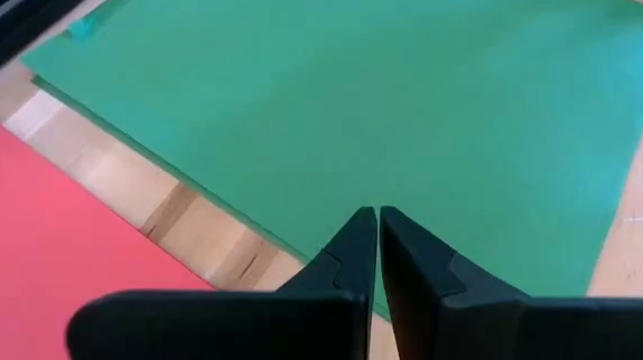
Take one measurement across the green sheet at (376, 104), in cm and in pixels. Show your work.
Real size ≈ 35.3 cm
Edge pixels: (31, 52), (636, 144)
Apparent size = √((636 - 31)² + (144 - 52)²) = 612 px
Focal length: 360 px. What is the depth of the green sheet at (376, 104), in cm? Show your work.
Depth = focal length × real size / apparent size = 360 × 35.3 / 612 = 20.8 cm
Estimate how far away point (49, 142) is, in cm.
19.7
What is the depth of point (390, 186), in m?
0.18
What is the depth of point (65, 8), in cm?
23.8
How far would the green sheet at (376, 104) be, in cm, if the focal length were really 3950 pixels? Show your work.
Depth = focal length × real size / apparent size = 3950 × 35.3 / 612 = 227.8 cm
